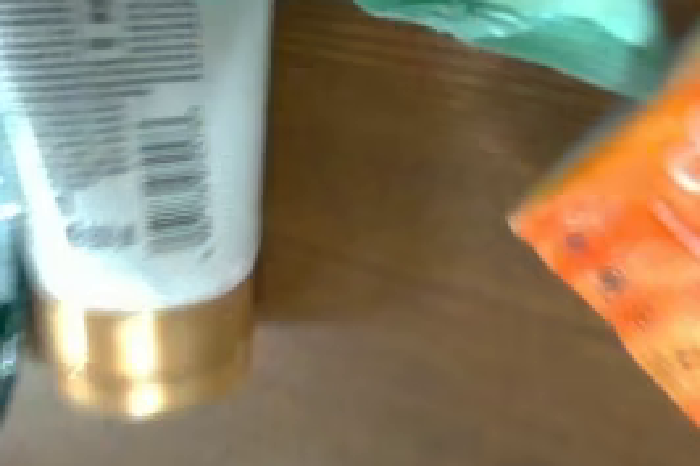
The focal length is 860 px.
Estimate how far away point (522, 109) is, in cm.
15.5
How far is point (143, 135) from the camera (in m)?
0.157
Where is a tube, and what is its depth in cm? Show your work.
Location: (119, 30)
Edges: (6, 122), (265, 96)
Span in pixels = sqrt((265 - 6)**2 + (122 - 96)**2) = 260 px
True span ~ 4.8 cm
Distance = focal length * true span / span in pixels = 860 * 4.8 / 260 = 15.9 cm
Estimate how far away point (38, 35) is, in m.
0.150
